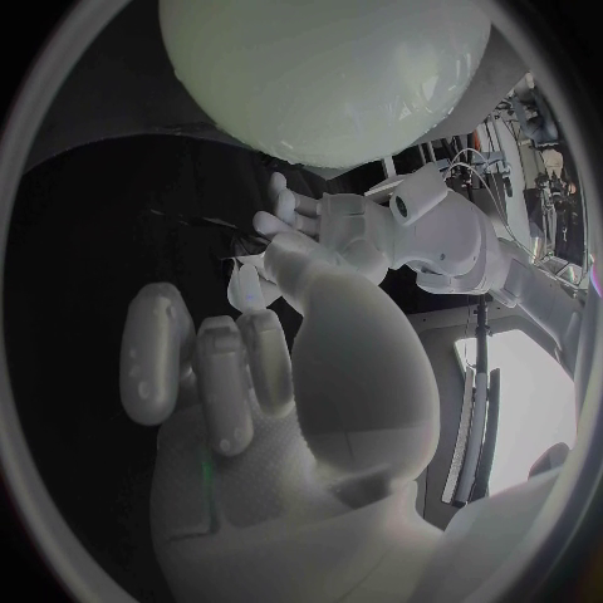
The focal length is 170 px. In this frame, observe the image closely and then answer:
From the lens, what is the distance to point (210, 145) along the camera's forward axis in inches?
8.42

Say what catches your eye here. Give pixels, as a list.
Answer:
- balloon (327, 76)

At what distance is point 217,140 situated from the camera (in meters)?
0.215
